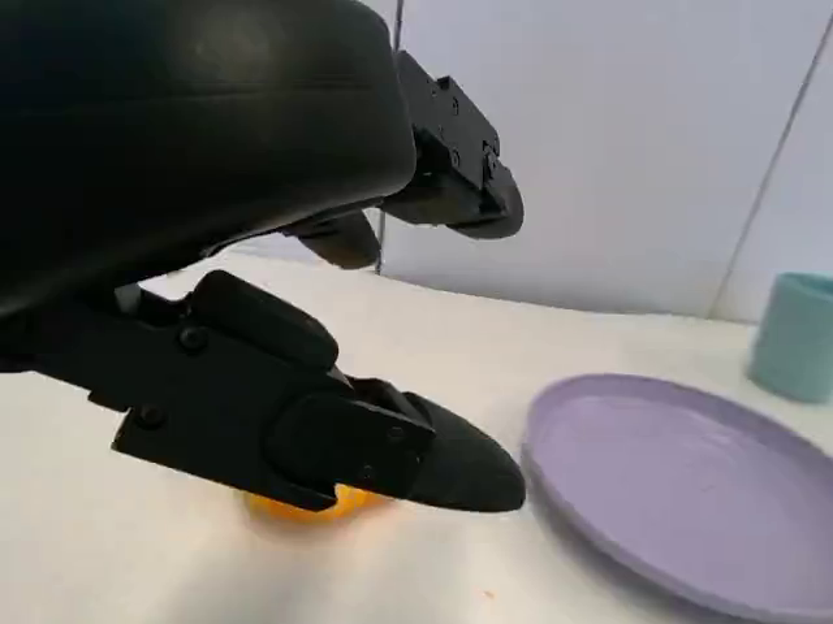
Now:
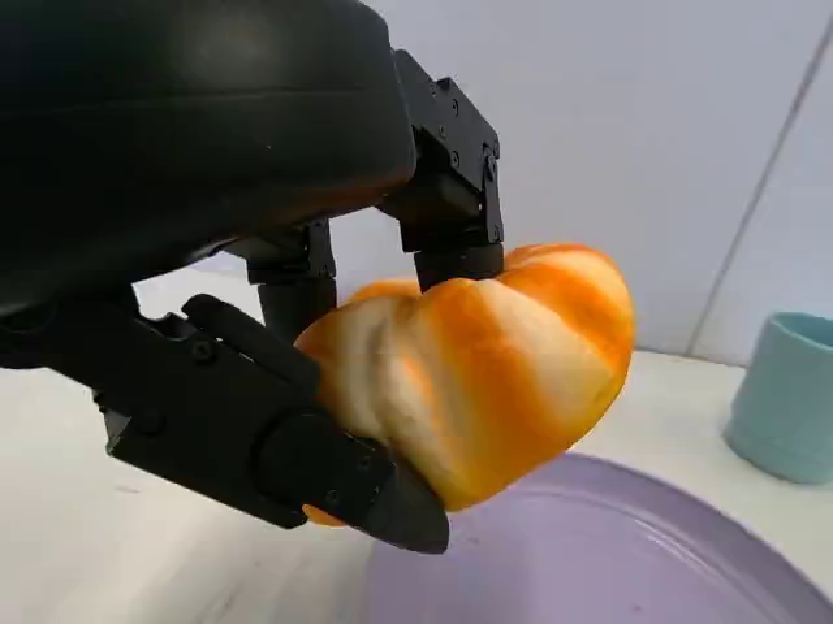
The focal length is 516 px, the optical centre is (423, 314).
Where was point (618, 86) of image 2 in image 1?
[650, 103]
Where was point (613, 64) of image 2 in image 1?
[645, 86]
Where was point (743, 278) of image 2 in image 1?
[755, 251]
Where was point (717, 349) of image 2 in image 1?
[736, 309]
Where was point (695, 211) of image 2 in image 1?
[714, 198]
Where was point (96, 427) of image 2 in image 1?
hidden
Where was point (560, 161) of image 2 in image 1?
[604, 164]
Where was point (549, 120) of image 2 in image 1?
[595, 132]
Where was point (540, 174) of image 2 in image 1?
[588, 175]
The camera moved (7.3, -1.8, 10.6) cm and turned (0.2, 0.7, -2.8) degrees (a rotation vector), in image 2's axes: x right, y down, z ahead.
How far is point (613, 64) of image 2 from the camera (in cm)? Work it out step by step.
Same point in image 1: (645, 86)
Lens distortion: small
With the camera's turn undone = (645, 86) rotated by (-0.2, -0.7, 2.8) degrees = (648, 100)
Parallax in y = 100 − 64 = 36 px
Pixels from centre = 100 − 314 = -214 px
Depth = (focal length × move down − pixels from centre × move ahead) ÷ parallax = (516 × (-1.8) − (-214) × 10.6) ÷ 36 = (-928.8 − (-2268.4)) ÷ 36 = 1339.6 ÷ 36 = 37.2 cm
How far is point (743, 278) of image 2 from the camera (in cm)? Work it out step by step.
Same point in image 1: (755, 251)
Lens distortion: small
With the camera's turn undone = (755, 251) rotated by (-0.2, -0.7, 2.8) degrees = (749, 269)
Parallax in y = 269 − 278 = -9 px, too small to triangulate
Depth by eye ≈ 42.6 cm
